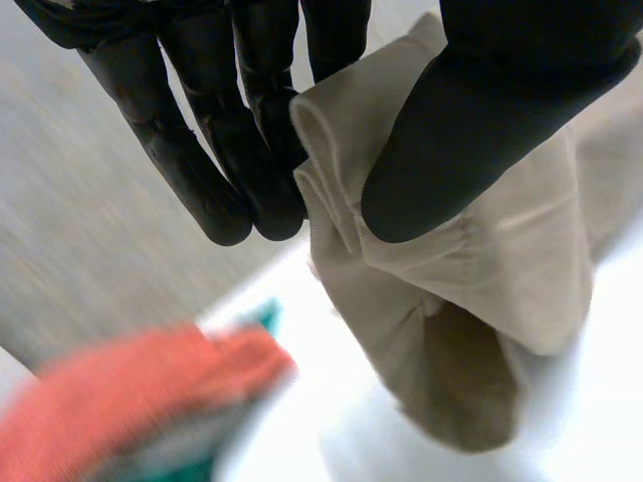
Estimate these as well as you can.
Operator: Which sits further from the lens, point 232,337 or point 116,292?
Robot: Point 116,292 is the more distant one.
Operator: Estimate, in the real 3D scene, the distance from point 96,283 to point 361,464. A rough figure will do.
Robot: Approximately 520 mm.
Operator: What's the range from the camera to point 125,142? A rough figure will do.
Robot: Point 125,142 sits about 574 mm away.
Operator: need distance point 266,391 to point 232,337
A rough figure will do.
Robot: Looks like 61 mm.
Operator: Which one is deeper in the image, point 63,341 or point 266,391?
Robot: Point 63,341, I'd say.
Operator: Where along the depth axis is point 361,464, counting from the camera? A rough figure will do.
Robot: I'd estimate 240 mm.
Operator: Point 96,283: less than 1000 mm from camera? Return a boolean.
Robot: true
